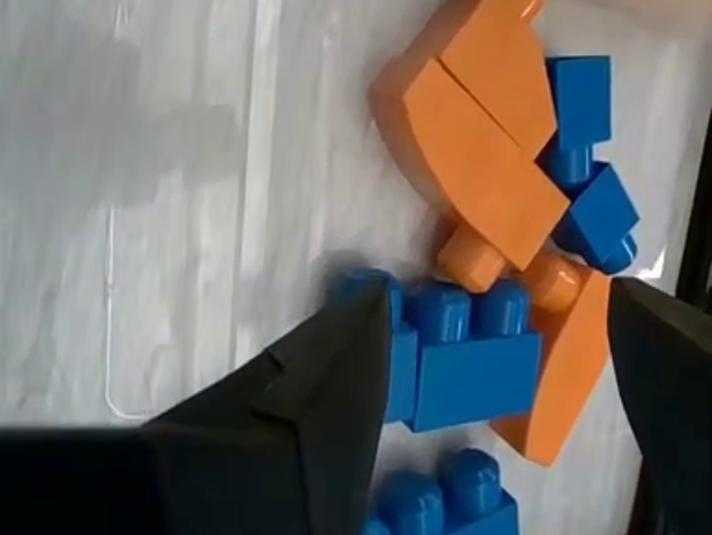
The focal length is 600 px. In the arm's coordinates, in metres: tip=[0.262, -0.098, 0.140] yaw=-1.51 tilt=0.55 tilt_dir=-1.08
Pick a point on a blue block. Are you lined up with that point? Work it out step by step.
Blue block: pixel (461, 363)
Going straight down, the gripper lands at: (285, 209)
Offset right in the image ≈ 0.066 m
Offset up in the image ≈ -0.066 m
Image right, in the arm's axes = (cos(yaw), sin(yaw)) = (cos(-1.51), sin(-1.51)) = (0.061, -0.998)
Image up, in the arm's axes = (-sin(yaw), cos(yaw)) = (0.998, 0.061)
Move = offset right × image right + offset up × image up = 0.066 × (0.061, -0.998) + (-0.066) × (0.998, 0.061) = (-0.062, -0.070) m
Target = tip + move = (0.262, -0.098) + (-0.062, -0.070) = (0.200, -0.168) m
Length of the move = √((-0.062)² + (-0.070)²) = 0.094 m
Lined up (within 0.02 m)? 0.094 ≥ 0.02, so no
